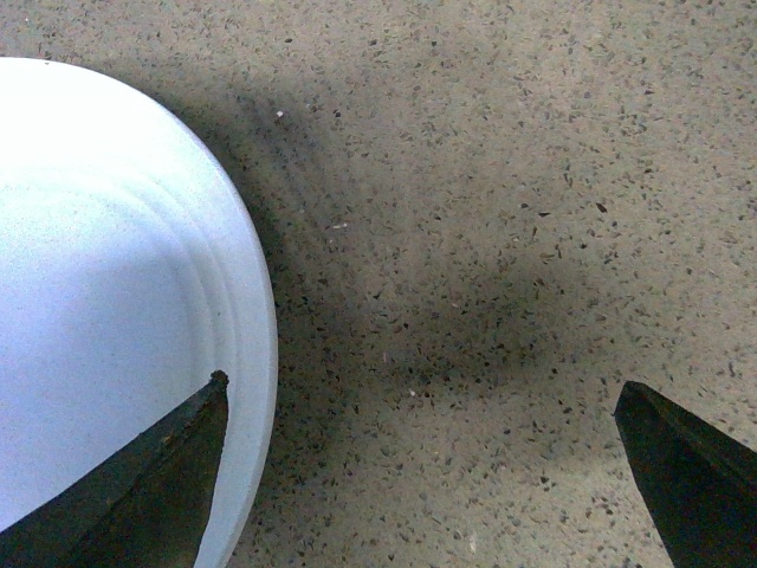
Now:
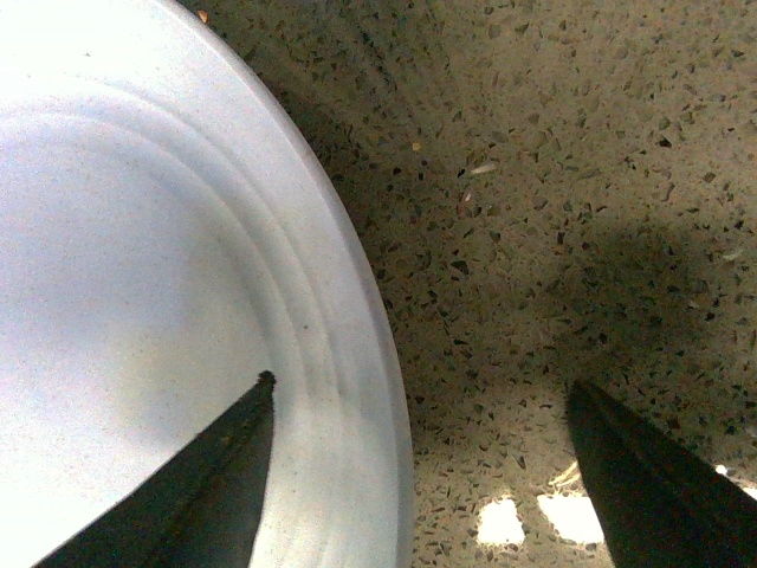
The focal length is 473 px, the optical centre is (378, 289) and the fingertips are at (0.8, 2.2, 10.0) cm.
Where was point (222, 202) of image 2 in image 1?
[172, 232]
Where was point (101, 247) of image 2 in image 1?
[74, 259]
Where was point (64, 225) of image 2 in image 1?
[48, 242]
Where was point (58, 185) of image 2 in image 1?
[51, 216]
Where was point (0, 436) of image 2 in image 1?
out of view
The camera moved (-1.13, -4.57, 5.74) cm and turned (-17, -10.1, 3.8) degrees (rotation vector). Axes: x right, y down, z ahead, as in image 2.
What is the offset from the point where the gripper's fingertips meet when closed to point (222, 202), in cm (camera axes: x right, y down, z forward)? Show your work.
Match in image 1: (172, 232)
Lens distortion: small
With the camera's turn undone = (172, 232) rotated by (17, 10.1, -3.8) degrees = (246, 100)
Shift in y = 100 - 202 = -102 px
Pixels from centre = 100 - 289 = -189 px
Depth = (focal length * move down - pixels from centre * move ahead) / shift = (473 * (-4.57) - (-189) * 5.74) / (-102) = (-2161.61 - (-1084.86)) / (-102) = -1076.75 / (-102) = 10.6 cm
Right of the camera = (x - centre x) * depth / focal length = (222 - 378) * 10.6 / 473 = -3.5 cm
Down from the camera = (y - centre y) * depth / focal length = (202 - 289) * 10.6 / 473 = -1.9 cm
Offset = (right, down, depth) - fingertips = (-3.5, -1.9, 10.6) - (0.8, 2.2, 10.0) = (-4.3, -4.1, 0.6) cm
Is that point where the fingertips would close? no
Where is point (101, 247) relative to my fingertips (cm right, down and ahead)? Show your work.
Match in image 1: (74, 259)
Lens distortion: small
With the camera's turn undone = (74, 259) rotated by (17, 10.1, -3.8) degrees = (162, 138)
Shift in y = 138 - 247 = -109 px
Pixels from centre = 138 - 289 = -151 px
Depth = (focal length * move down - pixels from centre * move ahead) / shift = (473 * (-4.57) - (-151) * 5.74) / (-109) = (-2161.61 - (-866.74)) / (-109) = -1294.87 / (-109) = 11.9 cm
Right of the camera = (x - centre x) * depth / focal length = (101 - 378) * 11.9 / 473 = -7.0 cm
Down from the camera = (y - centre y) * depth / focal length = (247 - 289) * 11.9 / 473 = -1.1 cm
Offset = (right, down, depth) - fingertips = (-7.0, -1.1, 11.9) - (0.8, 2.2, 10.0) = (-7.8, -3.3, 1.9) cm
Is that point where the fingertips would close? no
